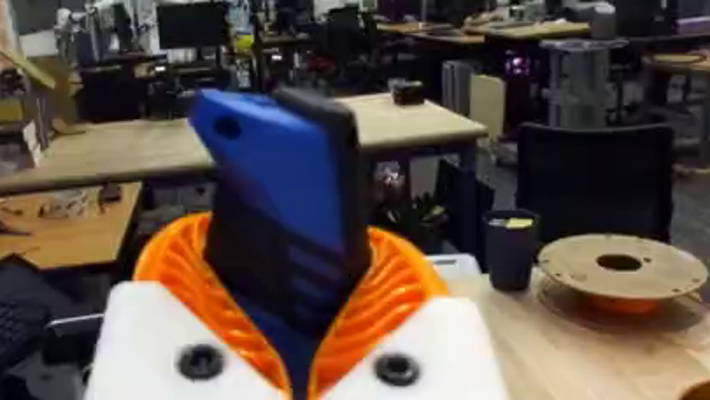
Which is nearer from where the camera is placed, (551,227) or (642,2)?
(551,227)

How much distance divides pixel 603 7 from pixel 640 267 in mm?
3851

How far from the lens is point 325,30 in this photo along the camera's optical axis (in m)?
5.863

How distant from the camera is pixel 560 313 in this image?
2.888 feet

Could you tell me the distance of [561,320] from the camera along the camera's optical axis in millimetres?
866

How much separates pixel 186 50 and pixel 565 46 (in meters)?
2.910

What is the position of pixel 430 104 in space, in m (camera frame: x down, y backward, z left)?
(-0.462, -3.139, -0.356)

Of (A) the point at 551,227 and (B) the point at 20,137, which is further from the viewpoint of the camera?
(B) the point at 20,137

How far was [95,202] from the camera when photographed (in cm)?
195.5

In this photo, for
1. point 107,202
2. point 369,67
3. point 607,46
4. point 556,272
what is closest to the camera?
point 556,272

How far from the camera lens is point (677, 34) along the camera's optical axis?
4424 mm

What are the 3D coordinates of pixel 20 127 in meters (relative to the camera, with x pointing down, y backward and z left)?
(-0.309, -2.583, 1.422)

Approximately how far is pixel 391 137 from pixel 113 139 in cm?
136.7

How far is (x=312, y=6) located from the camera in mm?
6169

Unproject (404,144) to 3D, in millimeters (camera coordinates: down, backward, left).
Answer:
(-218, -2547, -187)

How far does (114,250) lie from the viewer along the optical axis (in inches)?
61.62

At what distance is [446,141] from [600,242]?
1644 millimetres

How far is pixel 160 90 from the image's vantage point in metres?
3.584

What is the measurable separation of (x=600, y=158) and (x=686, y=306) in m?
1.162

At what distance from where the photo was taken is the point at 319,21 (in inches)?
236.17

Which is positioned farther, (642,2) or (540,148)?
(642,2)

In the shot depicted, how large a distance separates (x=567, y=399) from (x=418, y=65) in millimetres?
5054

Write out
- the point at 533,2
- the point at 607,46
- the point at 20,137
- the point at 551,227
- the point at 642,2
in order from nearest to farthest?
the point at 551,227, the point at 20,137, the point at 607,46, the point at 642,2, the point at 533,2
